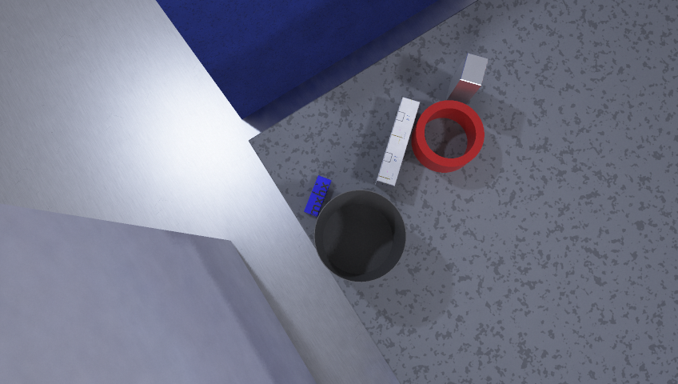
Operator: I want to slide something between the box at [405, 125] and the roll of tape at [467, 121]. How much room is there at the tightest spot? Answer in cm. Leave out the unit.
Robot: 0.5
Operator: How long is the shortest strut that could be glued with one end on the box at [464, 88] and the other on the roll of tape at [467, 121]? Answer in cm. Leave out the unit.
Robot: 1.1
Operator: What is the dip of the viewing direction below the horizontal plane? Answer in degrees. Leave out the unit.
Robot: 82
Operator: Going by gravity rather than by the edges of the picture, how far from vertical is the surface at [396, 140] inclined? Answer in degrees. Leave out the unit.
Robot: 90
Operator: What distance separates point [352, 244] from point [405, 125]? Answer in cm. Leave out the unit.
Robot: 19.6
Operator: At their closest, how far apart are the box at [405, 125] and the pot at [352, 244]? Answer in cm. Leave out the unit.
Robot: 2.8
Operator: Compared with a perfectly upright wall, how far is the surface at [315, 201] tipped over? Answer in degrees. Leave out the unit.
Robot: 90
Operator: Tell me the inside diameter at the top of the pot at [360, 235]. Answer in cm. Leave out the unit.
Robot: 12.0
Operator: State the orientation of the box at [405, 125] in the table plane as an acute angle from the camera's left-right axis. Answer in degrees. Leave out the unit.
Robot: 72
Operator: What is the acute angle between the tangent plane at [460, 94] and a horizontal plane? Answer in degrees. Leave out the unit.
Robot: 90
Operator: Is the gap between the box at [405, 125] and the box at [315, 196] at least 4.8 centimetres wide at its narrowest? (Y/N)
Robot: Y.
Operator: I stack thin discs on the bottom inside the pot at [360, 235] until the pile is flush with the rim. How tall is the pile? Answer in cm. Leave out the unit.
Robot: 9.7
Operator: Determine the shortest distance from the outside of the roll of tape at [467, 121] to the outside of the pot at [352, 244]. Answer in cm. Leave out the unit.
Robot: 9.4
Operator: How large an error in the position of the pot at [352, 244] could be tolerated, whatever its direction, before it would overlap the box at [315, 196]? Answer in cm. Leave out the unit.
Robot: 1.5
